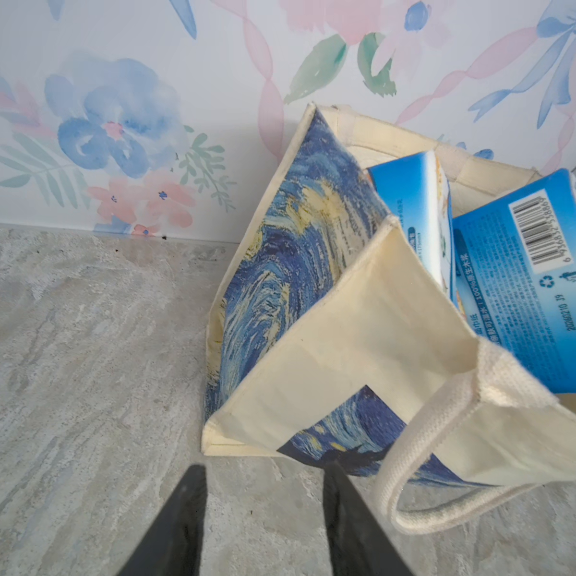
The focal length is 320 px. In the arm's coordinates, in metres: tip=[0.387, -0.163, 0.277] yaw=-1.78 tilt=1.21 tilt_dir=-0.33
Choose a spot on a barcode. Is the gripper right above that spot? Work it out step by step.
Barcode: pixel (534, 229)
Spot straight below the gripper: (177, 557)
Error right in the image: about 0.169 m
Error up in the image: about 0.138 m
Image right, in the arm's axes = (cos(yaw), sin(yaw)) = (cos(-1.78), sin(-1.78)) = (-0.208, -0.978)
Image up, in the arm's axes = (-sin(yaw), cos(yaw)) = (0.978, -0.208)
Move = error right * image right + error up * image up = 0.169 * (-0.208, -0.978) + 0.138 * (0.978, -0.208) = (0.100, -0.194) m
Goal = tip + move = (0.387, -0.163) + (0.100, -0.194) = (0.487, -0.357) m
Distance to move = sqrt(0.100^2 + (-0.194)^2) = 0.218 m
Lined up (within 0.02 m)? 0.218 >= 0.02, so no
